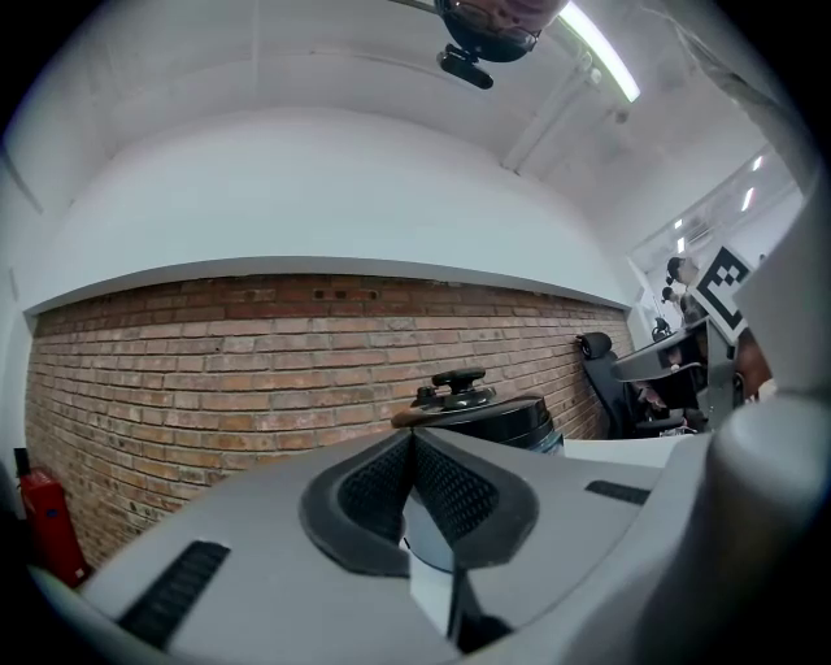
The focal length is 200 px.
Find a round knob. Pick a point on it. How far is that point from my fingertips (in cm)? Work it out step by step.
Where the fingertips would meet: pixel (423, 422), depth ≈ 11.0 cm
Round knob: pixel (460, 379), depth ≈ 29.5 cm
Ahead = object depth - fingertip depth = 29.5 - 11.0 = 18.5 cm
Right of the fingertips ≈ 7.0 cm
Down from the fingertips ≈ 2.1 cm
Distance = sqrt(ahead^2 + right^2 + down^2) = sqrt(18.5^2 + 7.0^2 + 2.1^2) = 19.9 cm
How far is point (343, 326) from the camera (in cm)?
64.1
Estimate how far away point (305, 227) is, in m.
0.555
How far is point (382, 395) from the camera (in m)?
0.600
